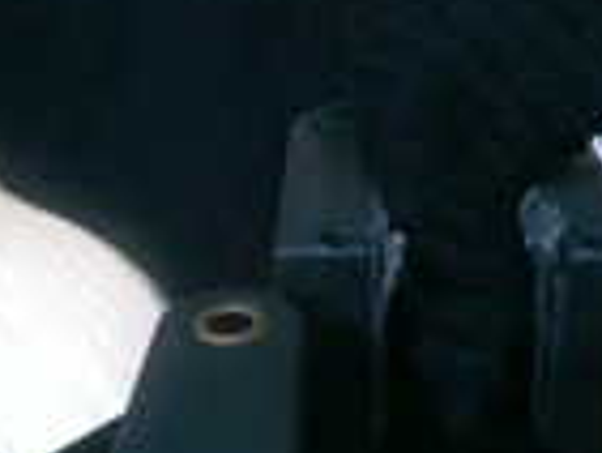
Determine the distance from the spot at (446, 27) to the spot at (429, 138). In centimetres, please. 0.9
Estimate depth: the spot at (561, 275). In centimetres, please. 7.4
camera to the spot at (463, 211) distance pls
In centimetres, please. 7.8
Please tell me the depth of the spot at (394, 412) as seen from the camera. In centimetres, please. 8.2
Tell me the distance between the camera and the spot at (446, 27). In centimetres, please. 7.6
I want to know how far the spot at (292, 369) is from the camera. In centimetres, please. 7.0
